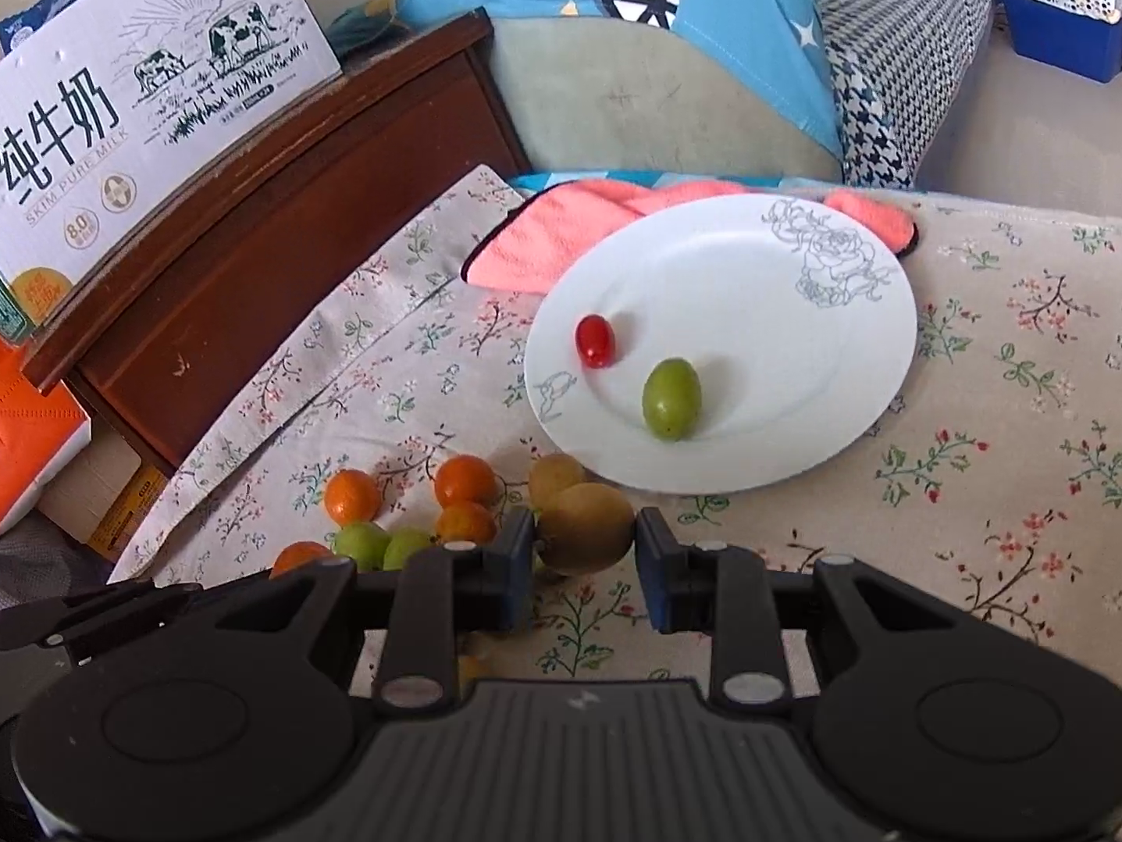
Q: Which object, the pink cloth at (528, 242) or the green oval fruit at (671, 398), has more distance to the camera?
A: The pink cloth
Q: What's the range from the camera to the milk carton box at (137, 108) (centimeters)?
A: 31.2 centimeters
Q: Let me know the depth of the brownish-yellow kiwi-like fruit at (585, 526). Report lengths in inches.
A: 5.3 inches
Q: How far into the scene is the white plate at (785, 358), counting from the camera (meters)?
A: 0.265 meters
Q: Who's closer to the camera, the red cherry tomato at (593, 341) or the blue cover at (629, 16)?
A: The red cherry tomato
